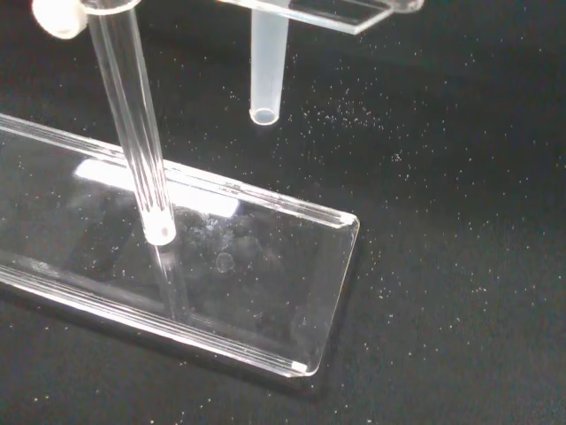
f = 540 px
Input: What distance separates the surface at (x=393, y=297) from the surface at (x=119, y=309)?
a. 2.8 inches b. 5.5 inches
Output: b
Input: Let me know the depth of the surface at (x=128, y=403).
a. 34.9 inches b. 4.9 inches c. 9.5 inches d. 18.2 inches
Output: c
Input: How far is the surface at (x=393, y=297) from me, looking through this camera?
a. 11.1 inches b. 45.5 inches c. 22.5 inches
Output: a
